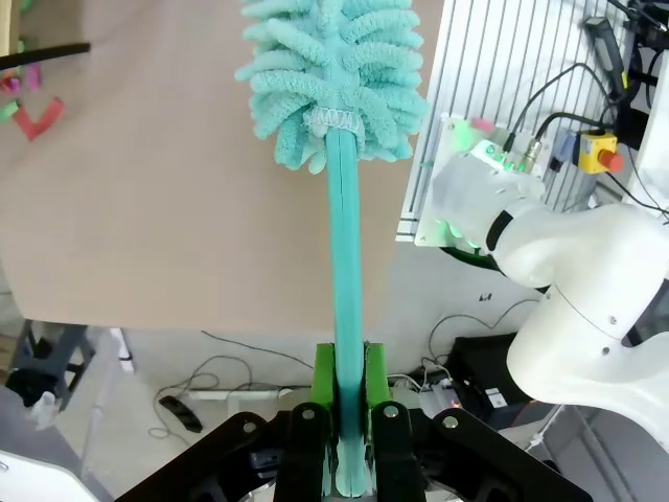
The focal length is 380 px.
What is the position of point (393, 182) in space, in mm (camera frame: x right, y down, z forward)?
(66, -94, 468)

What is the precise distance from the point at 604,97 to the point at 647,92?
4.16 inches

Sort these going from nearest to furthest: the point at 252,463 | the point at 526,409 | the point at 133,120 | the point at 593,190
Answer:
1. the point at 252,463
2. the point at 133,120
3. the point at 593,190
4. the point at 526,409

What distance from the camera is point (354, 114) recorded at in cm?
10.7

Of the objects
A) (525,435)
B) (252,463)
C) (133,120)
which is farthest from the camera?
(525,435)

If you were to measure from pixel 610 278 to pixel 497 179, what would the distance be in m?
0.261

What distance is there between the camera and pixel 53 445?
4.949 ft

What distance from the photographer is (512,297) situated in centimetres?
187.2

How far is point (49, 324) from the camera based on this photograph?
4.781 ft

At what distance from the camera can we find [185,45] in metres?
0.335

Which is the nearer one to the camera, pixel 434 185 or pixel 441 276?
pixel 434 185

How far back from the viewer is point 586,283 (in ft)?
1.097

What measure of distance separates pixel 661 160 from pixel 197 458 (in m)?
0.893

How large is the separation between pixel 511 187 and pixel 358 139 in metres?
0.478

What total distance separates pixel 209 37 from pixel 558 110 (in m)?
0.600

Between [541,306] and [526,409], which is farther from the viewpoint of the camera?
[526,409]

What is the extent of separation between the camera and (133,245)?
446 millimetres

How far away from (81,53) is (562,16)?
2.422 feet

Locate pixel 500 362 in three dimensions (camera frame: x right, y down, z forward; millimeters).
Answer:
(841, 552, 1837)

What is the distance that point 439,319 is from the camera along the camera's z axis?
184.4 centimetres

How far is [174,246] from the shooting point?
46.0 centimetres

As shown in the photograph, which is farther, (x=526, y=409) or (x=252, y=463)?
(x=526, y=409)

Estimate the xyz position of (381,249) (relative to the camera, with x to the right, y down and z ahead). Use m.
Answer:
(0.055, -0.011, 0.519)
